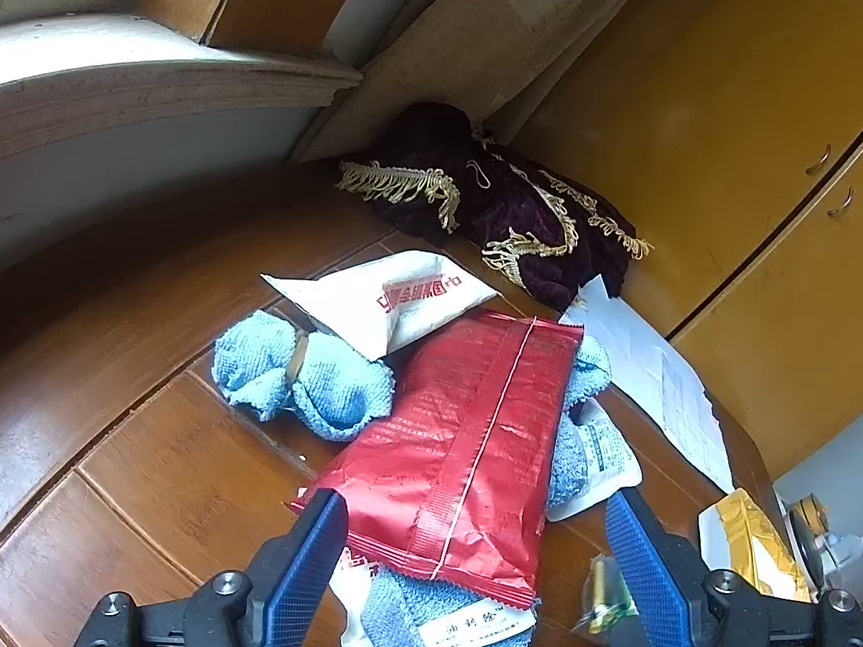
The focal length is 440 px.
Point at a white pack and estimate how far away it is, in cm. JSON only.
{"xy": [381, 304], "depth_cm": 18.0}
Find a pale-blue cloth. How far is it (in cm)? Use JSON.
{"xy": [338, 391], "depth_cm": 15.9}
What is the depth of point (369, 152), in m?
0.33
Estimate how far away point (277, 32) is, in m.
0.17
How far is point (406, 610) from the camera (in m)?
0.12
